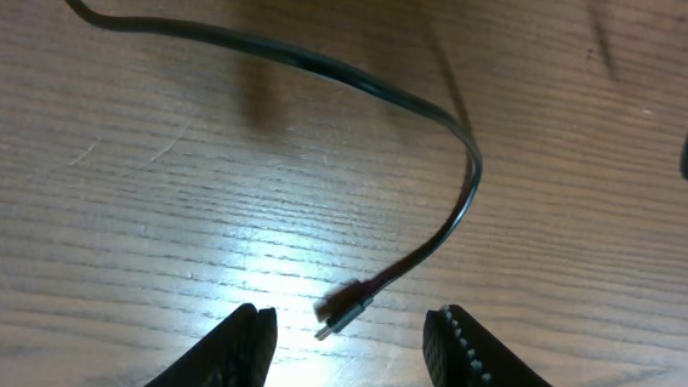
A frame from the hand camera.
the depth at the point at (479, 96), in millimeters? 147
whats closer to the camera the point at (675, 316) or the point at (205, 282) point at (205, 282)
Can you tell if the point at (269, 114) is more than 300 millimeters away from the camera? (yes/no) No
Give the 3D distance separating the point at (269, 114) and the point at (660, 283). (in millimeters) 201
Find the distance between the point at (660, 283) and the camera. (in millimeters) 189
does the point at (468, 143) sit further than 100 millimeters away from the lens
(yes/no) Yes
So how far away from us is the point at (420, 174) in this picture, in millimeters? 153
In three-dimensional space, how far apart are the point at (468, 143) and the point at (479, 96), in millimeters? 18
